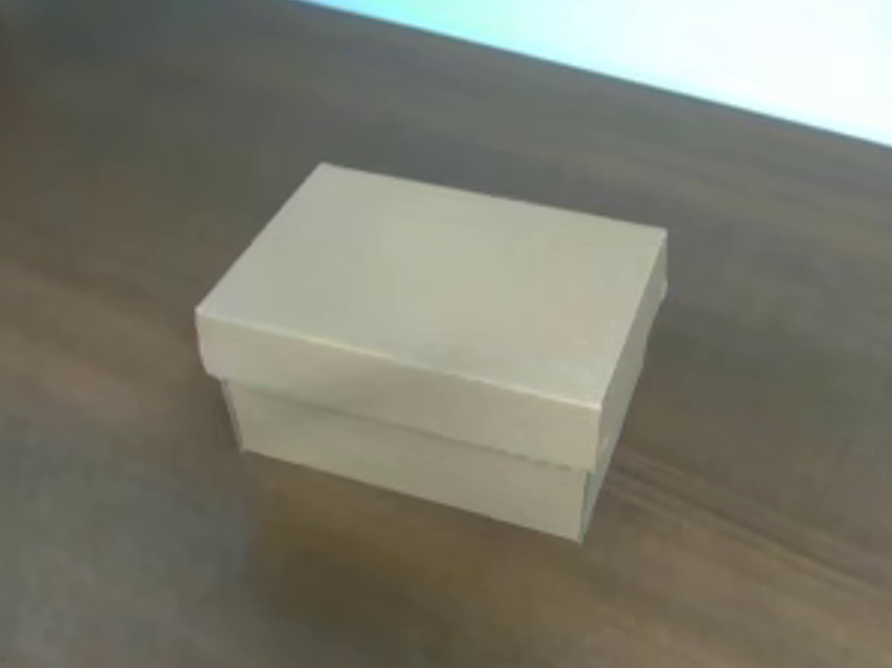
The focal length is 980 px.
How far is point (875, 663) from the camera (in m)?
0.440
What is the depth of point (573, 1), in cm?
79.9
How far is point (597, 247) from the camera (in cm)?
48.9
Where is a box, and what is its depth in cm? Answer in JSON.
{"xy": [426, 316], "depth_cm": 45.2}
